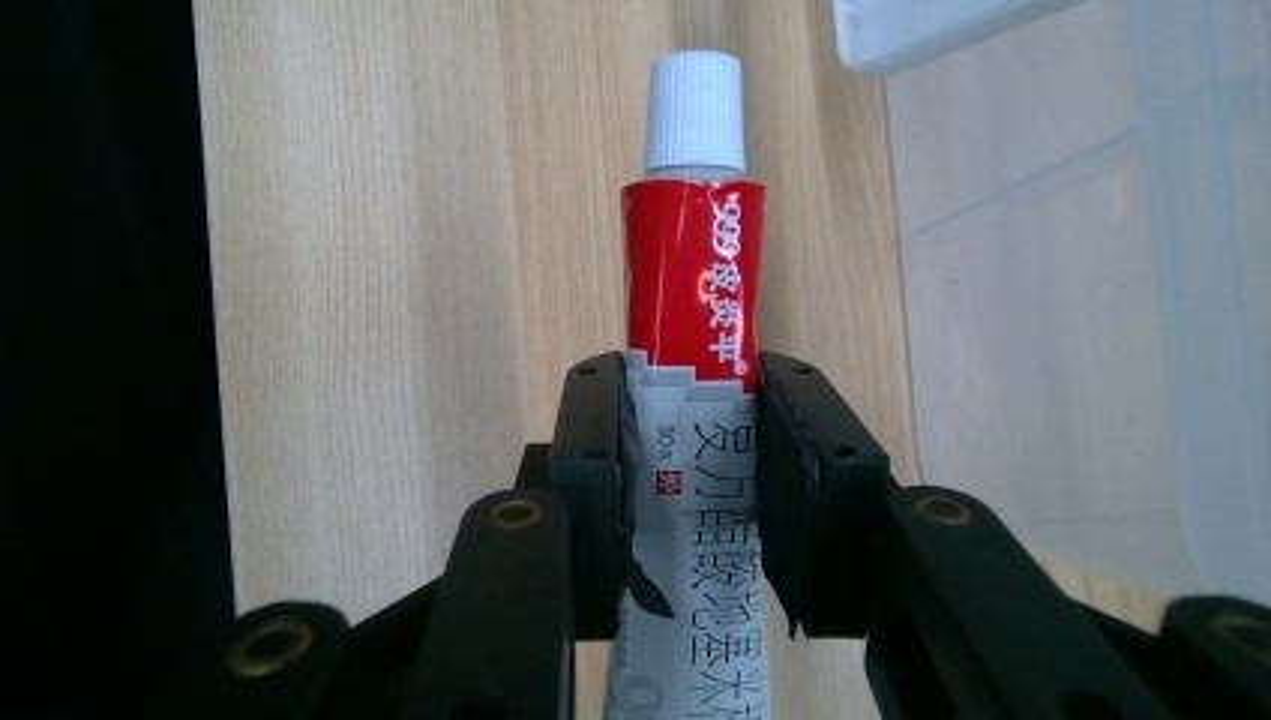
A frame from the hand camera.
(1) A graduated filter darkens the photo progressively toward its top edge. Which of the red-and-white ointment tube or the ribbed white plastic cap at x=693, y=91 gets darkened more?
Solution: The ribbed white plastic cap
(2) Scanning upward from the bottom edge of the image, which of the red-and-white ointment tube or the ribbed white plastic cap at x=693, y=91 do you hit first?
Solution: The red-and-white ointment tube
